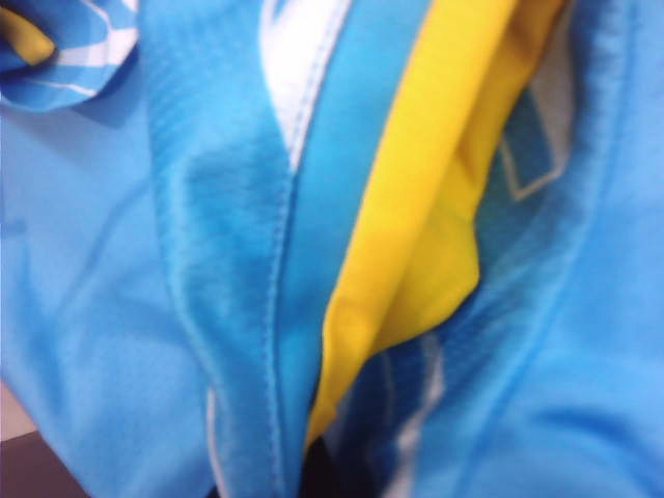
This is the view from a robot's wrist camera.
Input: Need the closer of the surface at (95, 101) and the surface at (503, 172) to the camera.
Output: the surface at (503, 172)
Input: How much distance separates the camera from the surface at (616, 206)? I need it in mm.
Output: 100 mm
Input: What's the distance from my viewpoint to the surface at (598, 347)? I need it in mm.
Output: 102 mm
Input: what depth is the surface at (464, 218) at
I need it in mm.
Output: 104 mm
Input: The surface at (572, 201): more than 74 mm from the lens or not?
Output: yes
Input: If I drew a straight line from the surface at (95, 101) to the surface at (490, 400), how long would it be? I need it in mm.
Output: 160 mm
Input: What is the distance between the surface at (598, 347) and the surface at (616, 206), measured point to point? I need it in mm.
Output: 30 mm
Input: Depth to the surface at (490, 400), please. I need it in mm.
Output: 104 mm
